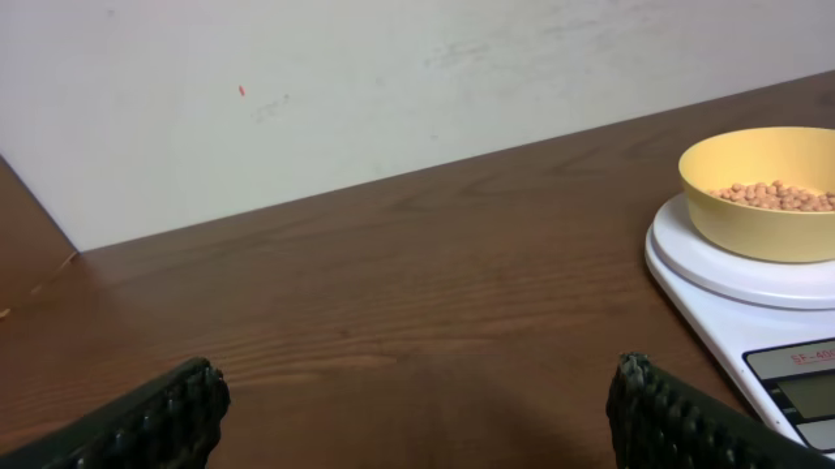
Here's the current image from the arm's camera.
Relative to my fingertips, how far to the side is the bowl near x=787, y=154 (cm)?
right: 26.8cm

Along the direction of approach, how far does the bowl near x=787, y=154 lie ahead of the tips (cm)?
roughly 23.0cm

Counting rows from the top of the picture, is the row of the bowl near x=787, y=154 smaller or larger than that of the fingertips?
smaller

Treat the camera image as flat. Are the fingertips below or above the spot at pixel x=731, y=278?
below

